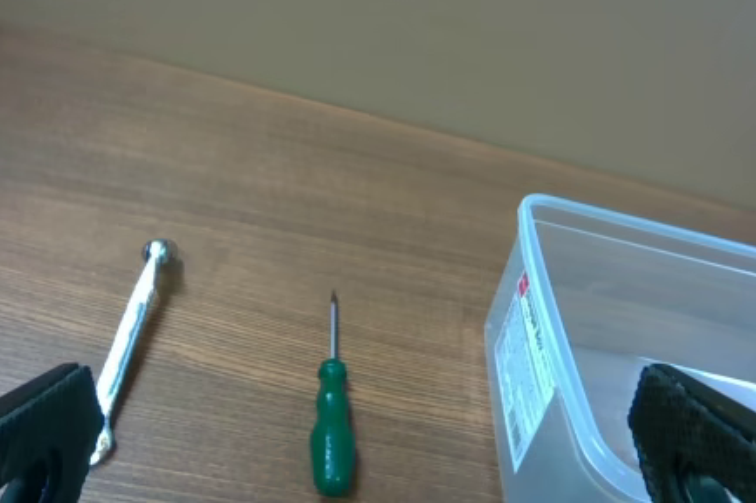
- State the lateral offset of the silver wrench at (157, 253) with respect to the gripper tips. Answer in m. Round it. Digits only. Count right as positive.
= -0.13
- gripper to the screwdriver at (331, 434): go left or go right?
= left
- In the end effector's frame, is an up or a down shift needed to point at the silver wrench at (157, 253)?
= down
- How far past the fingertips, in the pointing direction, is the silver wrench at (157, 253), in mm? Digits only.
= 212
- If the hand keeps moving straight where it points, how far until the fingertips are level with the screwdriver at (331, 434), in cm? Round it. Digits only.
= 11
